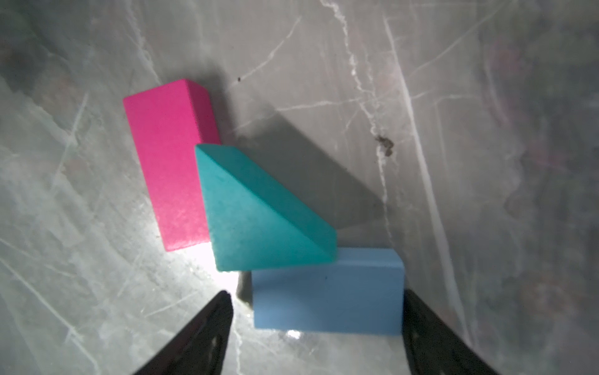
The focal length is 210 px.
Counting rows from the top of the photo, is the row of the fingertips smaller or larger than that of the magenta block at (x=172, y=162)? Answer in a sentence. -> The row number is larger for the fingertips.
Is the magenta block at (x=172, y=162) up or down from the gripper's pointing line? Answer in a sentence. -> For pointing at the magenta block at (x=172, y=162), the required vertical shift in the tool frame is up.
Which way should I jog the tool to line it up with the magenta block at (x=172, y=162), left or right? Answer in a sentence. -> To line up with the magenta block at (x=172, y=162), the gripper must shift left.
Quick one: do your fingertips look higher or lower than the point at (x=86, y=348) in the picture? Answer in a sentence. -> In the picture, the fingertips appear higher than the point at (x=86, y=348).
